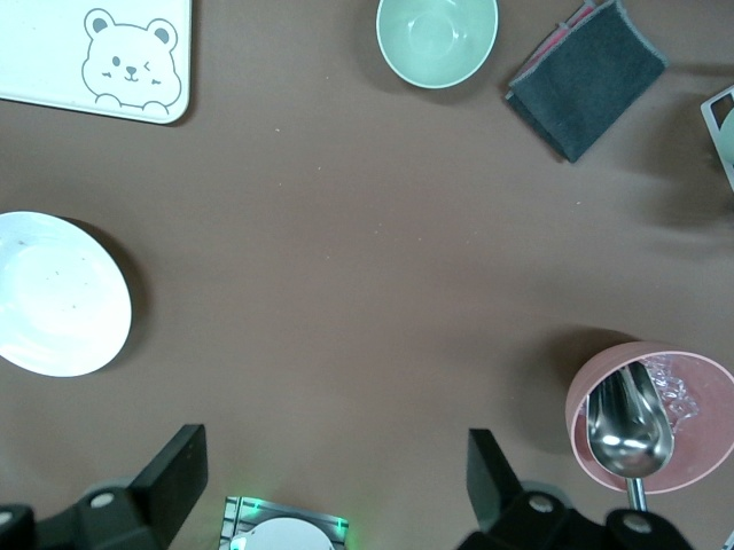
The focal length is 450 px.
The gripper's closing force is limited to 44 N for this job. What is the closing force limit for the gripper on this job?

The closing force limit is 44 N.

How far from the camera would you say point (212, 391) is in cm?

63.6 cm.

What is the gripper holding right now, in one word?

Nothing

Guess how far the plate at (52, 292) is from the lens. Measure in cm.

59.0 cm.

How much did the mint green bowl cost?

I can't tell the bowl's price from a photo.

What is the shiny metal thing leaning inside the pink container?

It is a large metal spoon.

